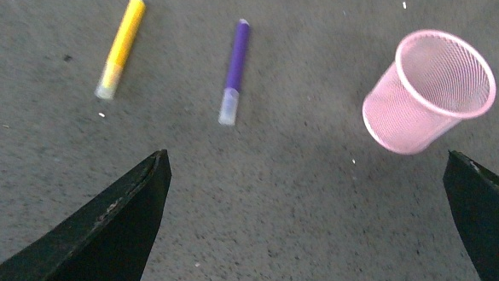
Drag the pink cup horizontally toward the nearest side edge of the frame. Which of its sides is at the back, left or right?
Left.

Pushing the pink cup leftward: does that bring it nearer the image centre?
Yes.

